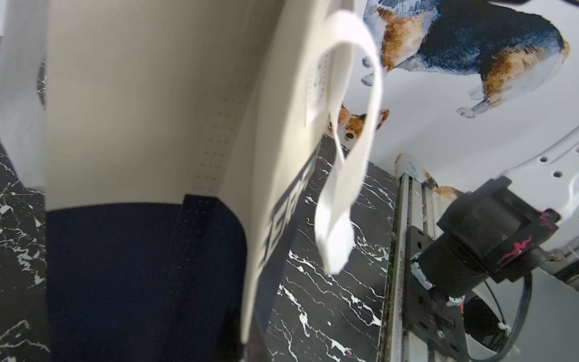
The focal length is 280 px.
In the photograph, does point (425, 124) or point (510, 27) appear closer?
point (510, 27)

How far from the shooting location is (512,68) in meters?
0.555

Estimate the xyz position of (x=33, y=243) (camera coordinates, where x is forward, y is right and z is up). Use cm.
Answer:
(20.9, -22.5, -5.2)

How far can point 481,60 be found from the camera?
1.845 feet

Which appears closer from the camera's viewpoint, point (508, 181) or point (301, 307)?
point (301, 307)

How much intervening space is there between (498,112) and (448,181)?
0.508 ft

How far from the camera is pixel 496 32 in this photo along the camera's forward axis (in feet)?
1.773

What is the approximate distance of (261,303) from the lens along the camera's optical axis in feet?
0.325

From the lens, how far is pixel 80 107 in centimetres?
5.8

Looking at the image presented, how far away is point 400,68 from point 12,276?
26.84 inches

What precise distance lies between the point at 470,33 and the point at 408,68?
106mm

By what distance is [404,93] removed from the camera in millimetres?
631

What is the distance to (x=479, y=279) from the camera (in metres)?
0.385

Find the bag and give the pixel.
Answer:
(132, 96)

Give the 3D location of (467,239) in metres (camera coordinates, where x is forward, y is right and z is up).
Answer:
(0.355, 0.195, -0.061)

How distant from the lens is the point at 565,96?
55.1 centimetres

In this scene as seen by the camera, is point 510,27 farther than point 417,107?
No

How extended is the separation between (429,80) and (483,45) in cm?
9.2
